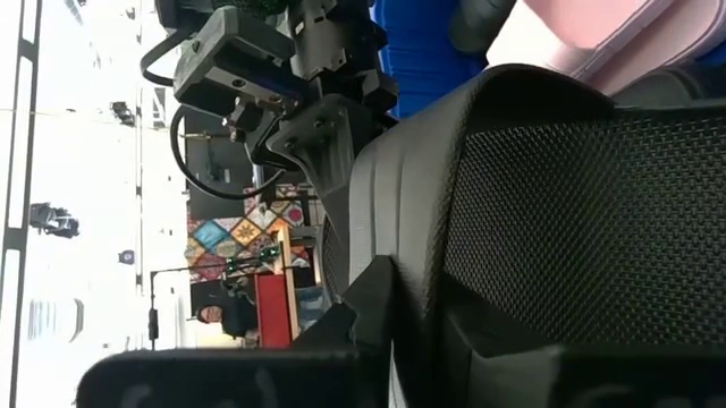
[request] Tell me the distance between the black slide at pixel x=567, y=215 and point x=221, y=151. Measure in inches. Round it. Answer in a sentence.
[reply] I get 125 in.
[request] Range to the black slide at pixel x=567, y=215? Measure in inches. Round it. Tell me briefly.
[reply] Roughly 5 in.
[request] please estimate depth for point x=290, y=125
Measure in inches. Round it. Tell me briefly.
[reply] Around 7 in.
